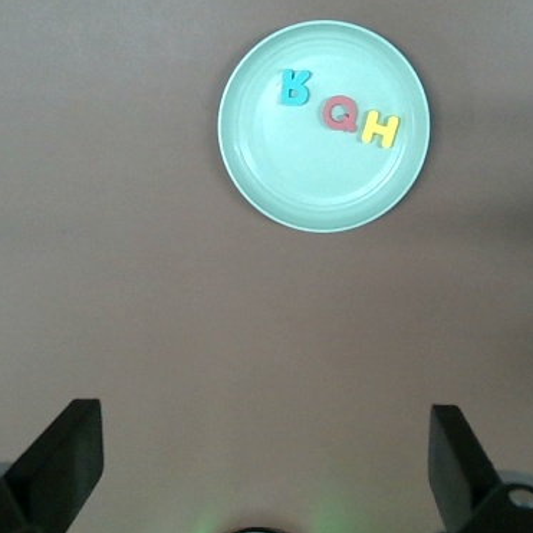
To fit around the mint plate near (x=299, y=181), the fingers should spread 20.2 centimetres.
